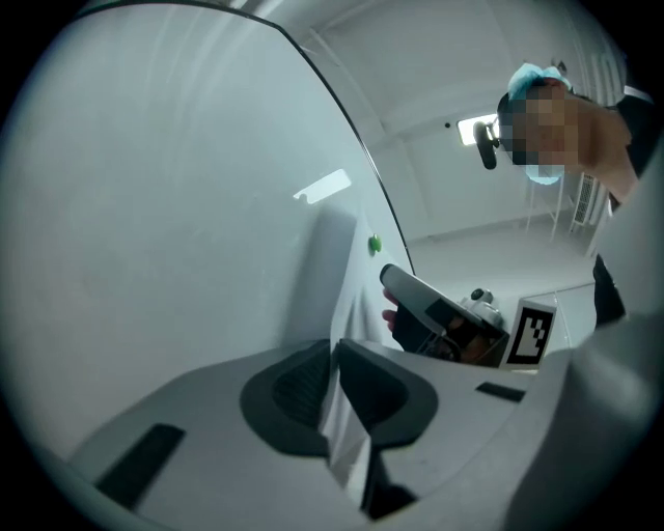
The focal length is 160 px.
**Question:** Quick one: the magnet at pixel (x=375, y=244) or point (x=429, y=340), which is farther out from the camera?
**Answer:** magnet at pixel (x=375, y=244)

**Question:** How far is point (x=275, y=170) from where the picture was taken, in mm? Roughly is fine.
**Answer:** 104

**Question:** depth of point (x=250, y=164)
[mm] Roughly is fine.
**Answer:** 87

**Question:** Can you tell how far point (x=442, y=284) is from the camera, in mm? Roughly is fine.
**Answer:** 1980

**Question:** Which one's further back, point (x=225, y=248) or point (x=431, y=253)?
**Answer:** point (x=431, y=253)

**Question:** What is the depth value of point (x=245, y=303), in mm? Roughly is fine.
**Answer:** 78

